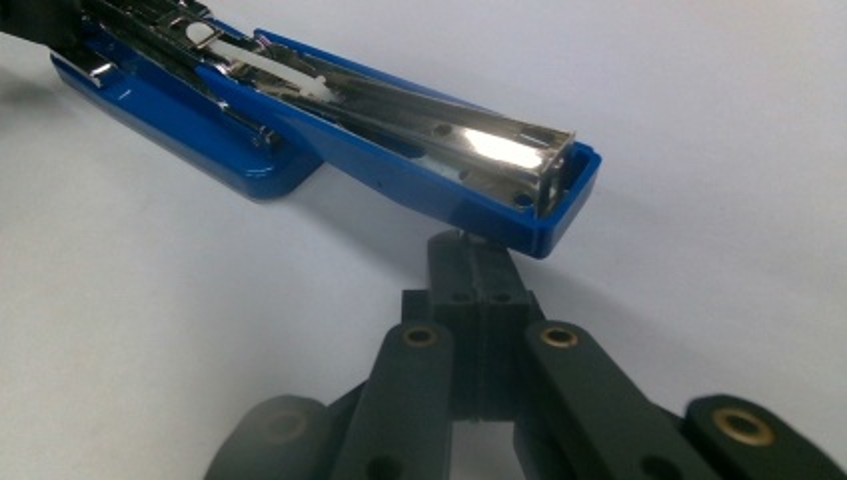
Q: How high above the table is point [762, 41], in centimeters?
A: 0.0 centimetres
